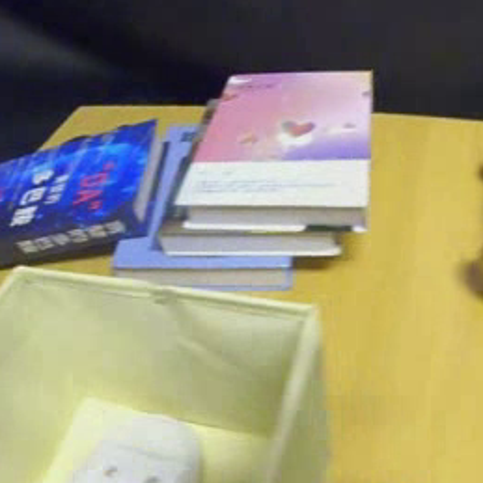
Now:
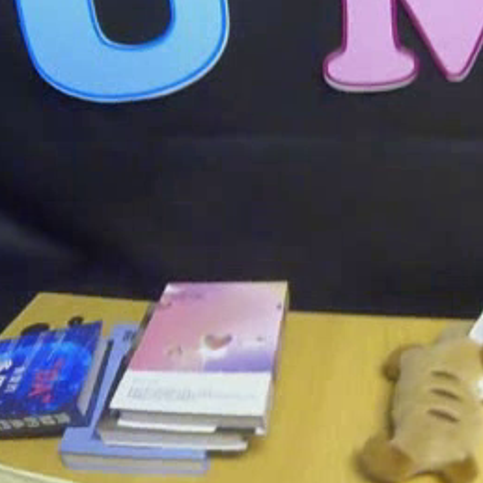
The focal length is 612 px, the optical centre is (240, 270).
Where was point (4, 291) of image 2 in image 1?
[40, 115]
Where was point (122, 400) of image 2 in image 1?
[188, 196]
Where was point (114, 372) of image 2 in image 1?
[175, 171]
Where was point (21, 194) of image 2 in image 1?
[58, 7]
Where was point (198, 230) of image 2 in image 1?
[264, 31]
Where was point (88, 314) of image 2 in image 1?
[138, 119]
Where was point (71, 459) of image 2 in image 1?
[127, 274]
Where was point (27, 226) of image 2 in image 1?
[64, 41]
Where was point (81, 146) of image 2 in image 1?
out of view
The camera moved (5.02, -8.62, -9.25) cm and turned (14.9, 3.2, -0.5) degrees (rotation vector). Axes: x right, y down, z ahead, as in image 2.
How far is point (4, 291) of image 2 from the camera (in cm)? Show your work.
Same point in image 1: (40, 115)
Lens distortion: too large to triangulate
Depth ≈ 109.9 cm
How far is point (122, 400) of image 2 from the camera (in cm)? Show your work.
Same point in image 1: (188, 196)
Lens distortion: too large to triangulate
Depth ≈ 60.7 cm
